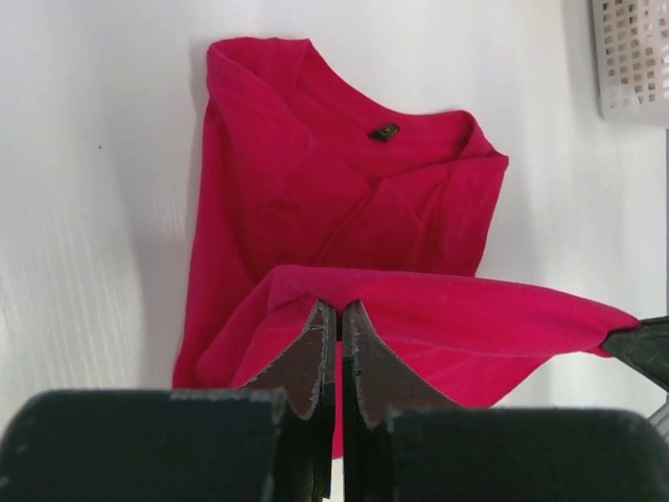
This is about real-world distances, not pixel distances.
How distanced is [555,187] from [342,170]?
0.259 m

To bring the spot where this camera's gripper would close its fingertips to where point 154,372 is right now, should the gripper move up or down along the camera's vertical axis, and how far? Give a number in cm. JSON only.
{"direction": "down", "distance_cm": 4.8}

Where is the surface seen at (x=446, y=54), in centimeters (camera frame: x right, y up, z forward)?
(8.8, 15.4, 35.2)

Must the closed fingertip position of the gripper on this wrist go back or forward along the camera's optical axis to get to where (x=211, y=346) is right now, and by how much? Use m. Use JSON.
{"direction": "forward", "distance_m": 0.100}

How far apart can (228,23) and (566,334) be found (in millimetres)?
262

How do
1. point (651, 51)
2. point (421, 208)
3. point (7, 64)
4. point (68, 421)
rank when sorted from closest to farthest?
point (68, 421) < point (7, 64) < point (421, 208) < point (651, 51)

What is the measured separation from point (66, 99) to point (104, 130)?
0.020 meters

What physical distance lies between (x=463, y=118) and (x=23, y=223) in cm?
30.4

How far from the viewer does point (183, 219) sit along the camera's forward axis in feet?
0.828

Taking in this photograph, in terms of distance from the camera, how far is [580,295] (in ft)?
1.581

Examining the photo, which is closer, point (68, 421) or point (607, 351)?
point (68, 421)

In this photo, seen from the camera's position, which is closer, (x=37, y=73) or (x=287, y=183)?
(x=37, y=73)

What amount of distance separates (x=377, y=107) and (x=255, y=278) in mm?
147

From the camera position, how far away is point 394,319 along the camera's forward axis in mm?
173

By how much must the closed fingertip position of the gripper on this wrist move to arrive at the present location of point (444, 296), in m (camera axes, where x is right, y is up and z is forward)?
(0.044, 0.000, 0.037)

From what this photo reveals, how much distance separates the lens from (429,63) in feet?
1.123

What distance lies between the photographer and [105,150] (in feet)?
0.752

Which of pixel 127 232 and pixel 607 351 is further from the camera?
pixel 607 351

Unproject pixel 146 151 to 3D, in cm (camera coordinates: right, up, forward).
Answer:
(-9.9, 5.3, 24.0)

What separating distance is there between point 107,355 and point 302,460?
0.225 meters

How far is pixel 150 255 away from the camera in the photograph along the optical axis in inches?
9.61

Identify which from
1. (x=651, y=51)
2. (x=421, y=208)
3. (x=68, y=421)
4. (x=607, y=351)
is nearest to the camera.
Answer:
(x=68, y=421)

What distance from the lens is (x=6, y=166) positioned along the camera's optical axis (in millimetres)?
208

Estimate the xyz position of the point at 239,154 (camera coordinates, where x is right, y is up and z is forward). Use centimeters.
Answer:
(-5.3, 5.4, 25.5)

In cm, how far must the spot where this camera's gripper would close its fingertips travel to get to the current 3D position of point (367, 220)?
16.8

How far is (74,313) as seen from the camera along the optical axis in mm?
227

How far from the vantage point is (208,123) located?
0.832 feet
